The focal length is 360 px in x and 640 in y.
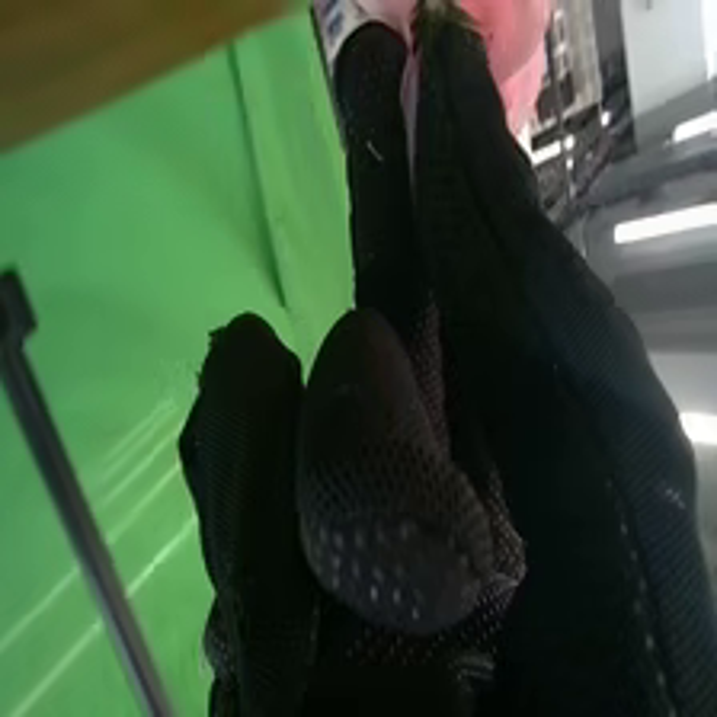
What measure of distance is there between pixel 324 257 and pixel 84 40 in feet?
3.500

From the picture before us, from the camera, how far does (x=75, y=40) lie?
0.727 feet

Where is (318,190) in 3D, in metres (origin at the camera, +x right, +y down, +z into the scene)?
(-0.154, -0.330, 1.281)

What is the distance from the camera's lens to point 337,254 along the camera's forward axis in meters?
1.321

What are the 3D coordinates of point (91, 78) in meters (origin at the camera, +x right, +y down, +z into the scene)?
(-0.192, -0.111, 0.254)

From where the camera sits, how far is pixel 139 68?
278 mm

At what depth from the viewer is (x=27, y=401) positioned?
11.02 inches

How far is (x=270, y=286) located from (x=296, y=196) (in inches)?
7.74

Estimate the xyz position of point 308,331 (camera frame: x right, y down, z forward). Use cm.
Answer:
(-18.3, -4.8, 124.7)

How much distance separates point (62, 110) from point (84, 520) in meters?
0.182

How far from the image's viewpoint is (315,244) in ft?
4.153

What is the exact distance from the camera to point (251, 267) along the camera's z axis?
1.153 metres

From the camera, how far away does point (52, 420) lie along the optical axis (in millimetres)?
293

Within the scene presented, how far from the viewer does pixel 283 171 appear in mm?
1206

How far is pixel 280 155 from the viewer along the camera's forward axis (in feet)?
3.937
